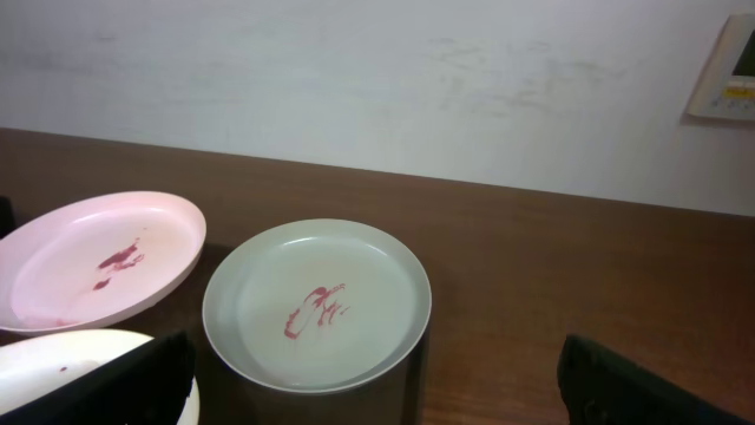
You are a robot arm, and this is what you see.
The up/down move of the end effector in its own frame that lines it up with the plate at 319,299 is 5.6 in down.
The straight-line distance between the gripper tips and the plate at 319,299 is 10.0 in.
